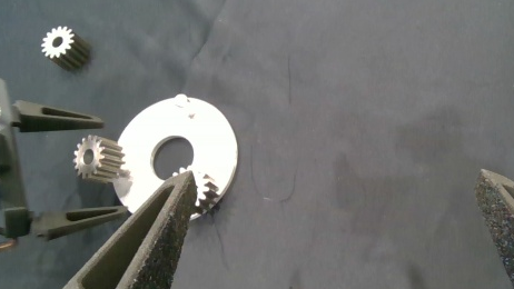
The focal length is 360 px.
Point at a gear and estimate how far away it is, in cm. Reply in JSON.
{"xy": [66, 48], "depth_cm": 41.9}
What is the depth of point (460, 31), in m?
0.364
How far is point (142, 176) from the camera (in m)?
0.377
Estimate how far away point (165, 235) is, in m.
0.096
